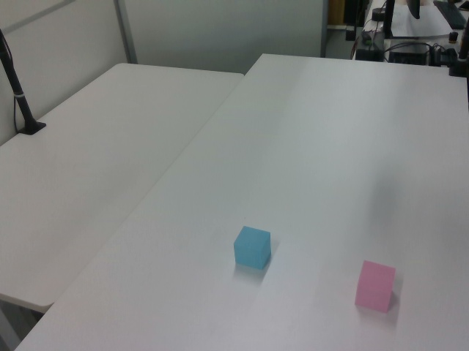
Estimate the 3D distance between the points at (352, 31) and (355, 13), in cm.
4.7
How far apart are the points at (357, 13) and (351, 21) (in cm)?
3.1
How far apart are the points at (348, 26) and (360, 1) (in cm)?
5.6
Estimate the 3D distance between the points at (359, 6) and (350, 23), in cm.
5.3
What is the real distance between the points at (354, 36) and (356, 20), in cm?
4.0
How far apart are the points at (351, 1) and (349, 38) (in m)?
0.09
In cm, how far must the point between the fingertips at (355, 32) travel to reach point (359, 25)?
4.3
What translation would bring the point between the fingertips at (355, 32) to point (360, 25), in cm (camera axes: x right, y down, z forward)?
2.0, -2.6, 2.8
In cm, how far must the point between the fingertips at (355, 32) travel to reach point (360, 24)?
4.3
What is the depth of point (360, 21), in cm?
106.3
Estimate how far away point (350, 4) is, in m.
0.94
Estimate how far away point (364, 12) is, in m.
1.05
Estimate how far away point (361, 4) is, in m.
0.97
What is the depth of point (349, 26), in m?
0.98
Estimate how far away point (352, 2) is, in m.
0.94
